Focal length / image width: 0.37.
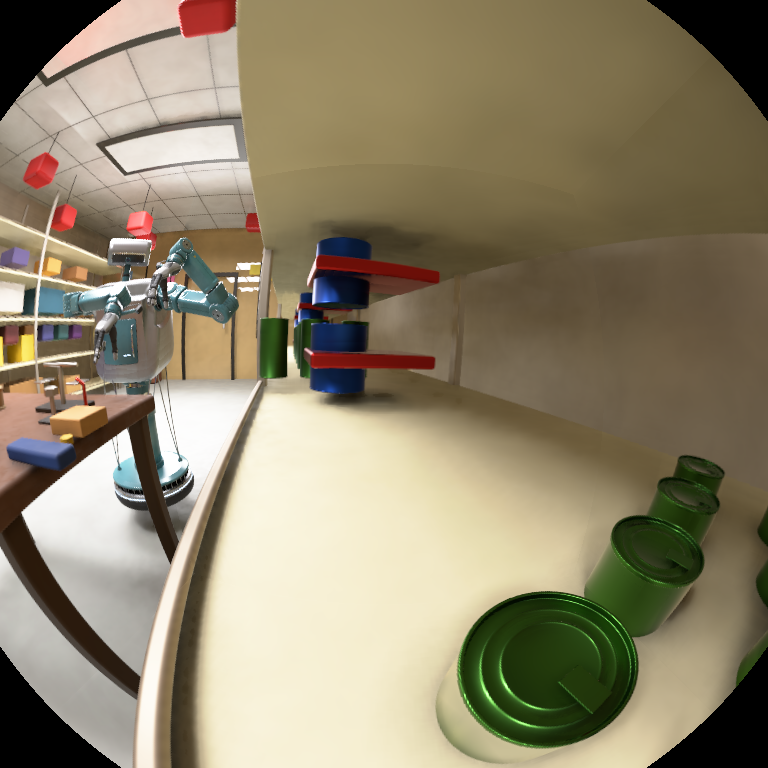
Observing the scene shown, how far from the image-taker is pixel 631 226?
0.357 m

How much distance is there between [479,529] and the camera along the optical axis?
0.237 metres

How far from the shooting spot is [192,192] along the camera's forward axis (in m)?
2.945

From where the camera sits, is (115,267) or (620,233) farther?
(115,267)

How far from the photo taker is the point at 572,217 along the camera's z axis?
0.420 metres

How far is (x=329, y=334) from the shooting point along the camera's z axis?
2.165 ft

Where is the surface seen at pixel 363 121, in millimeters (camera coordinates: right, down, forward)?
(-27, -344, 252)

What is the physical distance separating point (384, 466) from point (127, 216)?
6.296 meters

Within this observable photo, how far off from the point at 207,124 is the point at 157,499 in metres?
3.372

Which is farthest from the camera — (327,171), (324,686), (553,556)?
(327,171)

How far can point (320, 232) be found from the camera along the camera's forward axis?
0.690 m

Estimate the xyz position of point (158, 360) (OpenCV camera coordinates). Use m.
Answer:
(-0.950, -0.099, 0.911)

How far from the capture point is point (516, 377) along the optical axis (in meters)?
1.556

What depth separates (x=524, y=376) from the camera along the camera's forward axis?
4.898 ft

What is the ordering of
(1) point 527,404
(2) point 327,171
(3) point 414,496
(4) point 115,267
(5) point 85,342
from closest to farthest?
1. (3) point 414,496
2. (2) point 327,171
3. (1) point 527,404
4. (4) point 115,267
5. (5) point 85,342

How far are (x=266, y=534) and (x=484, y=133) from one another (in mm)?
529

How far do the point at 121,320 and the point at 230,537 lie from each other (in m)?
1.169

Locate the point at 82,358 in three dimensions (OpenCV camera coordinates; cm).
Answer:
(-623.6, -52.7, 335.0)

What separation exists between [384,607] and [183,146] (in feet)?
13.217

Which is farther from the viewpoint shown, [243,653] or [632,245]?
[632,245]

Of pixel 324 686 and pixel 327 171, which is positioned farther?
pixel 327 171

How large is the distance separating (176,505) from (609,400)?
7.369 ft

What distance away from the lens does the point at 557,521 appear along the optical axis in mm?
235
